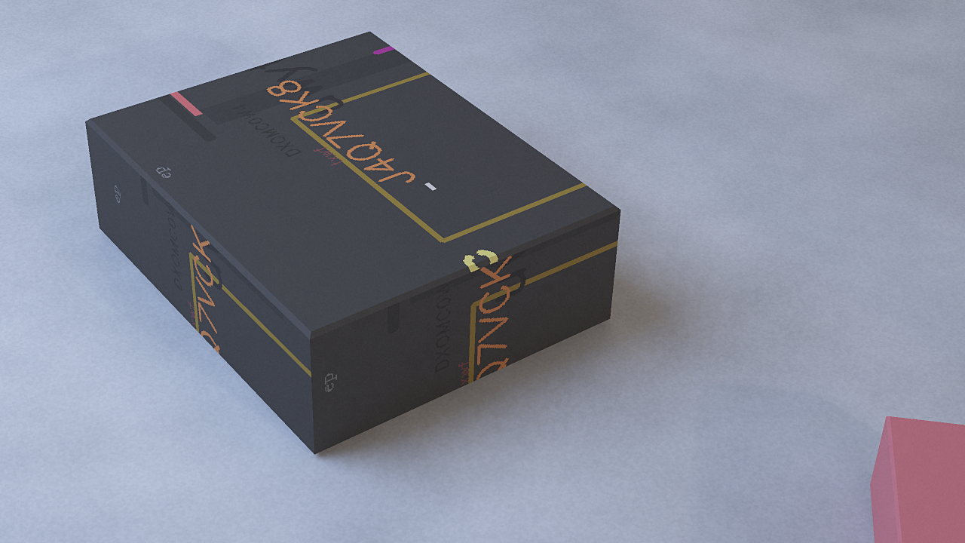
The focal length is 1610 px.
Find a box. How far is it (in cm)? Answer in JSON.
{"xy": [351, 232], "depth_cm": 28.9}
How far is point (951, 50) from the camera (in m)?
0.410
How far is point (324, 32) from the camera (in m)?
0.407
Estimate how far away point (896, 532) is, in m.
0.249
